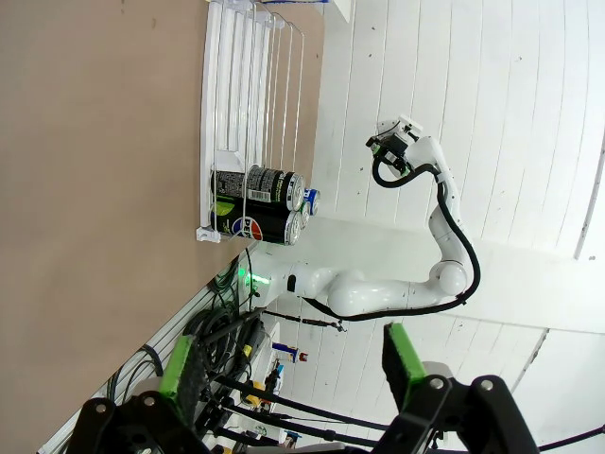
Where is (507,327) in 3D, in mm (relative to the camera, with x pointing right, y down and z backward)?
(1525, 716, -2131)

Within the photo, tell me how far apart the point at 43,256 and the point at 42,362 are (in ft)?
0.35

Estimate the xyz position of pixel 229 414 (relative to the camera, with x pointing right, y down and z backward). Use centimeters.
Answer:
(-23.0, 59.6, -98.2)

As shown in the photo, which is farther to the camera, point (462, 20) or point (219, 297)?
point (462, 20)

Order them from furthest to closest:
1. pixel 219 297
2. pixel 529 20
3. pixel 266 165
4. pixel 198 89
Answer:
pixel 529 20
pixel 219 297
pixel 266 165
pixel 198 89

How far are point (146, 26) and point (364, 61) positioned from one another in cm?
180.7

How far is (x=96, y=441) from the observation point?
74mm

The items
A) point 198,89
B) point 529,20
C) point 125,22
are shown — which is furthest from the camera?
point 529,20

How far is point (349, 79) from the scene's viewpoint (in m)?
1.90

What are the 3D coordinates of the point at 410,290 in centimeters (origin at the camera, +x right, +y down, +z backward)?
(33.5, 18.3, -99.1)

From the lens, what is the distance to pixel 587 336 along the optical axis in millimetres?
1978

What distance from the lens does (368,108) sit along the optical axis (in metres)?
1.93

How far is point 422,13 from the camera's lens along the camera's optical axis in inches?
65.26

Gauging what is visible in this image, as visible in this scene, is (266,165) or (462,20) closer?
(266,165)

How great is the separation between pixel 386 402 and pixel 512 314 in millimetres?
1304

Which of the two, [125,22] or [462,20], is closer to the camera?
[125,22]

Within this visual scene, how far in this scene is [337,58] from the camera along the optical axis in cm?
187.0

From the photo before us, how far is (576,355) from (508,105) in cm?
211.3

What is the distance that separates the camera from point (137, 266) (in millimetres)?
389

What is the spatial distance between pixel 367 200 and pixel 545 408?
2.62 m

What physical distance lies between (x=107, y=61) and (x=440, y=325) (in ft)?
8.11

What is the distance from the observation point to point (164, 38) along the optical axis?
34.0 cm

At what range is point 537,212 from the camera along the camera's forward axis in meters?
1.85
